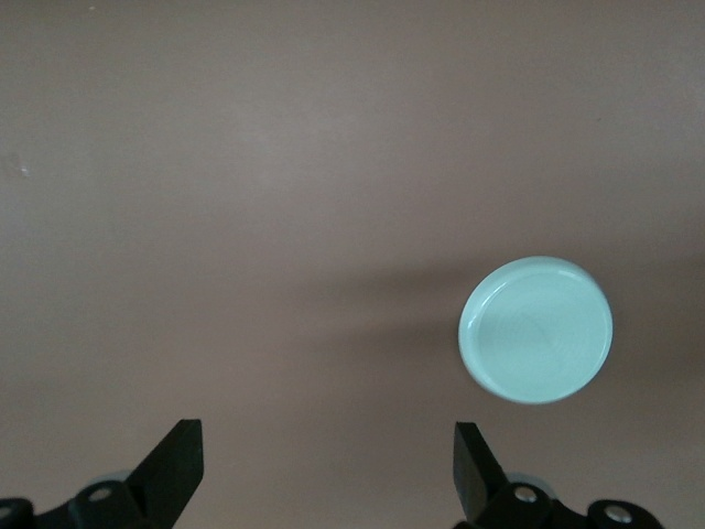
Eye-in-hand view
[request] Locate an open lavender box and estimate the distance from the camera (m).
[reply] no open lavender box in this image
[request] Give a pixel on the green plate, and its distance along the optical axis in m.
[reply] [538, 328], 0.494 m
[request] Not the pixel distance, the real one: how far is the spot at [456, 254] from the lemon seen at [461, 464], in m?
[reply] no lemon visible
